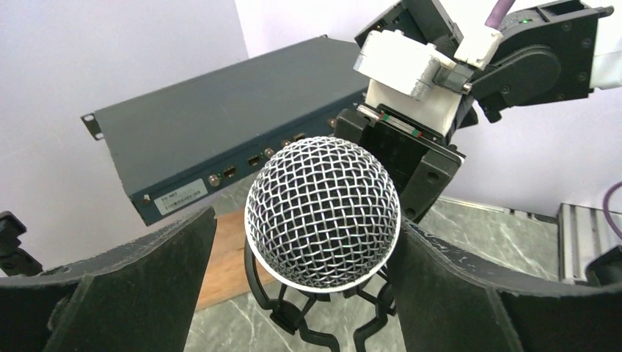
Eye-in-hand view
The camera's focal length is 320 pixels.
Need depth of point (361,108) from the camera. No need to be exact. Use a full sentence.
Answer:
Looking through the camera, point (361,108) is about 22 cm away.
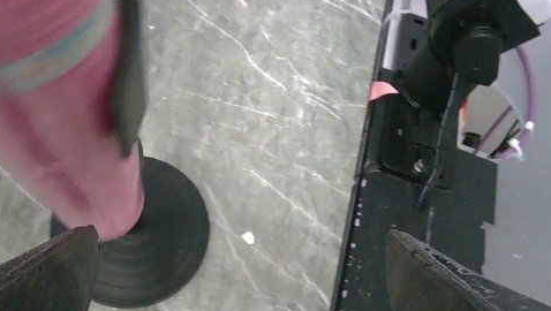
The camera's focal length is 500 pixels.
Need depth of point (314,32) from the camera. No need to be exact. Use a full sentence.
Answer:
Looking through the camera, point (314,32) is about 50 cm away.
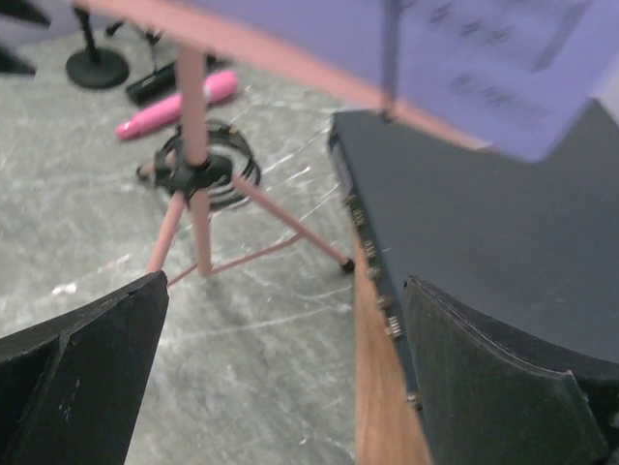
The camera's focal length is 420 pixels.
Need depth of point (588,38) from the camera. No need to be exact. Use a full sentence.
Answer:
Looking through the camera, point (588,38) is about 13 cm away.
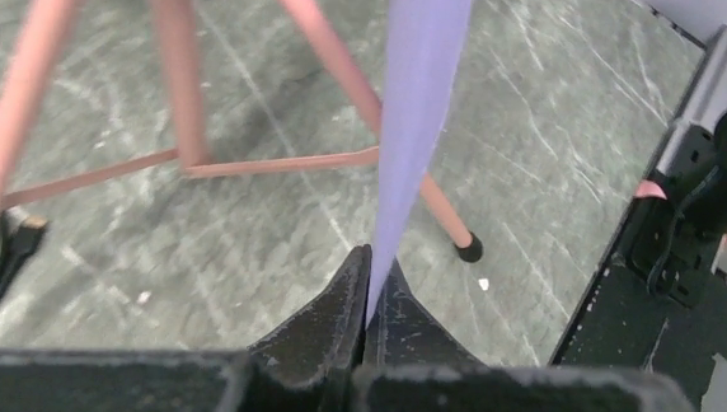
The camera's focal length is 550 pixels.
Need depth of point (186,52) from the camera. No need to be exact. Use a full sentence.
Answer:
Looking through the camera, point (186,52) is about 27 cm away.
